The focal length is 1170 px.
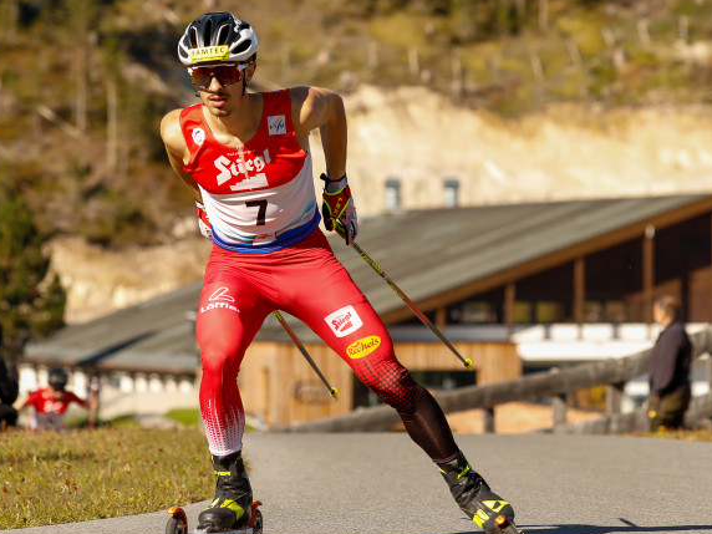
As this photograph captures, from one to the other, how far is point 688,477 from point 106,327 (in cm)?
4669

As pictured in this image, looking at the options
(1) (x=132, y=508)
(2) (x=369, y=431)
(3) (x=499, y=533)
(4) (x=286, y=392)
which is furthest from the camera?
(4) (x=286, y=392)

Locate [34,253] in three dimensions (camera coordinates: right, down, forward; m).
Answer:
(-14.42, -0.61, 52.36)

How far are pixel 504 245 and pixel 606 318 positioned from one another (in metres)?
5.86

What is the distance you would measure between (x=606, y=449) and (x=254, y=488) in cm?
382

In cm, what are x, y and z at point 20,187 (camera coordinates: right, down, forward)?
(-2230, -530, 7772)

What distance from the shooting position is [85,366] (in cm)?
4477

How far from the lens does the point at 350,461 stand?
8944 millimetres

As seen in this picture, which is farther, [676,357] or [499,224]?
[499,224]

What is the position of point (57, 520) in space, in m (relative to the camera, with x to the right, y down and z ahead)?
(-1.53, 1.30, 5.98)

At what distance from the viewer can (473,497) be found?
17.5ft

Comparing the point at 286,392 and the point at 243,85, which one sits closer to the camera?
the point at 243,85

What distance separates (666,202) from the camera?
40.8 m

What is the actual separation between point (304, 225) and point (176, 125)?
2.56ft

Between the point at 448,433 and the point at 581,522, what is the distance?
1043 millimetres

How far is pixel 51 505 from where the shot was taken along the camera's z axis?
6.19m

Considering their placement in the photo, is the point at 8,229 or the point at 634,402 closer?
the point at 634,402

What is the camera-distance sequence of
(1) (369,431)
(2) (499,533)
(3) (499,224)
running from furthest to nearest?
1. (3) (499,224)
2. (1) (369,431)
3. (2) (499,533)

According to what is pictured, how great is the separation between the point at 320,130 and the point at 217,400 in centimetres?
145

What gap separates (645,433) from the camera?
12327mm

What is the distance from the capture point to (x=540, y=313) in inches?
1619

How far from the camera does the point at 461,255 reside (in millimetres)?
40766

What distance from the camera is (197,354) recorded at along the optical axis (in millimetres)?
37033
